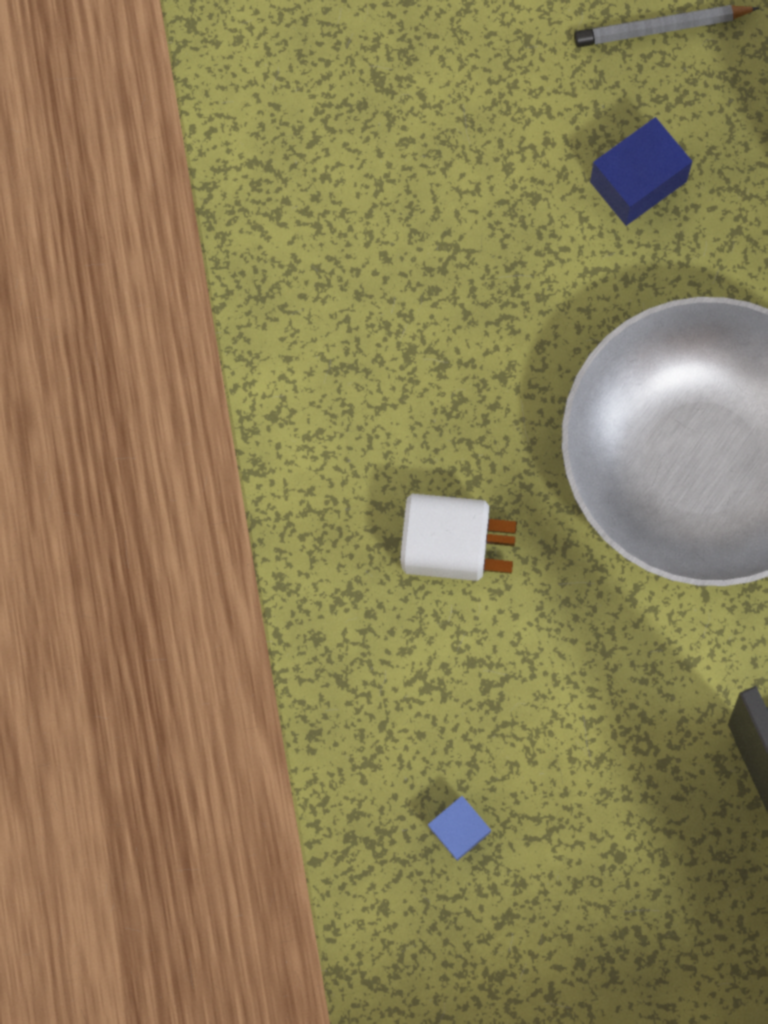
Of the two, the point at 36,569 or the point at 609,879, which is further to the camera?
the point at 36,569

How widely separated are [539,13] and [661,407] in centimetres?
24.5

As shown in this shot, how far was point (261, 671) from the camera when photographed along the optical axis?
202.1cm

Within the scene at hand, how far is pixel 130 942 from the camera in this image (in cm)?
197.3

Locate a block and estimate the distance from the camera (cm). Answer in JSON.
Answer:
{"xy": [640, 171], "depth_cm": 117.4}

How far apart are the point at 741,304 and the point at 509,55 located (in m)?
0.210

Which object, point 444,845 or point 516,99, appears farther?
point 516,99

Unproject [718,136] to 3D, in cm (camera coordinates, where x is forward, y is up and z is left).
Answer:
(121.0, 21.3, -19.0)

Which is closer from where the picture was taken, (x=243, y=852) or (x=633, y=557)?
(x=633, y=557)

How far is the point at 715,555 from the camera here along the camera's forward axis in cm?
114.6

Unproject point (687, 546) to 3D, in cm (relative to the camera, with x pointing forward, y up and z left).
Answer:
(115.2, -1.9, -16.4)

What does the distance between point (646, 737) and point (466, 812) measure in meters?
0.108

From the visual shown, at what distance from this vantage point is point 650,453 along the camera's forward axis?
1170 millimetres

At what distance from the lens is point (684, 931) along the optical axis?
1.120 m

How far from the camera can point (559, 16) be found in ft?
4.033

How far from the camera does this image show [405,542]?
3.696ft

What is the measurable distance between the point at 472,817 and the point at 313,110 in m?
0.414

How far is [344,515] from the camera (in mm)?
1173
